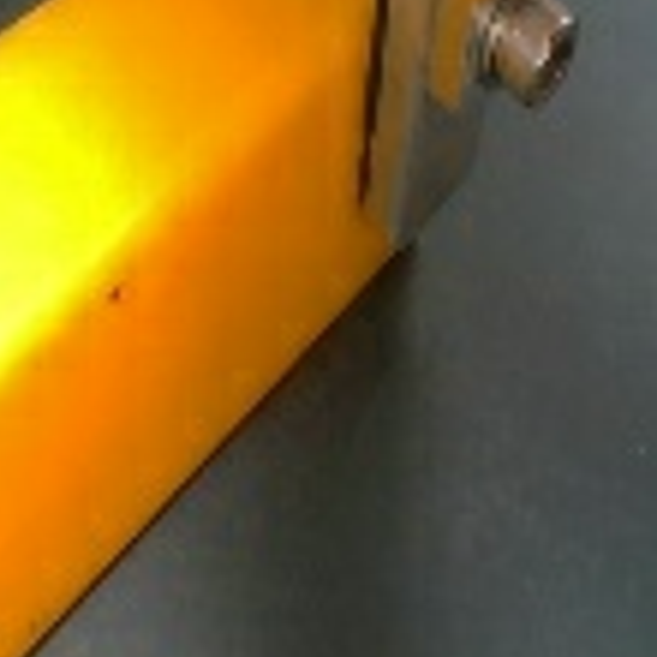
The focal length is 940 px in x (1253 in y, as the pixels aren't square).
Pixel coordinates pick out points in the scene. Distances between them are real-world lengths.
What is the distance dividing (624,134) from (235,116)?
102mm

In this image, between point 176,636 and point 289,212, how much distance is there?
4.7 centimetres

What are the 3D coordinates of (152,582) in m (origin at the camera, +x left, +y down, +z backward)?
(0.026, 0.027, -0.134)

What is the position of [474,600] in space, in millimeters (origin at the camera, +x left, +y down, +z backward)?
(-21, 29, -138)

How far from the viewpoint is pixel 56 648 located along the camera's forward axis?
0.422 ft

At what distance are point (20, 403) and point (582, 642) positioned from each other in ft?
0.273

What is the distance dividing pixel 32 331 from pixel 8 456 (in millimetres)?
12

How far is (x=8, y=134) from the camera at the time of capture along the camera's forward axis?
0.349 feet

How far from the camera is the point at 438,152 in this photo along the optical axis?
130mm

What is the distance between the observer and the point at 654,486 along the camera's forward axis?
14.9 cm

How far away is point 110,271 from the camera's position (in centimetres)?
10.3

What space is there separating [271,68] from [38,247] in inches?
1.29

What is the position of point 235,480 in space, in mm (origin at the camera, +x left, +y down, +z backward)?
(14, 17, -143)

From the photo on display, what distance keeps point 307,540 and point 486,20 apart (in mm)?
63

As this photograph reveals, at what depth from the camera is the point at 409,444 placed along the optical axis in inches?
5.87

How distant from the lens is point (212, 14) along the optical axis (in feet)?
0.378

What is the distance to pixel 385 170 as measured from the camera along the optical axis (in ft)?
0.421

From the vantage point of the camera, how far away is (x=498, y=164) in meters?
0.179
